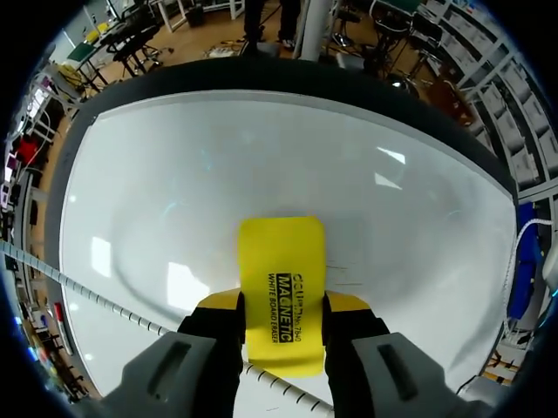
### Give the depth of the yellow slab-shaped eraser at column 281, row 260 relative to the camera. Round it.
Approximately 4 inches.

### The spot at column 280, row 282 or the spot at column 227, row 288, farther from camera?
The spot at column 227, row 288, by depth.

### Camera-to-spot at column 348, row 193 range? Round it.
That's 5 inches.

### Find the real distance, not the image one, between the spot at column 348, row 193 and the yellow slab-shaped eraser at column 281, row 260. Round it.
I'd say 3 inches.

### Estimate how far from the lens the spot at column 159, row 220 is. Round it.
Somewhere near 5 inches.

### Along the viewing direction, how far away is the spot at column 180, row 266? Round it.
5 inches or so.

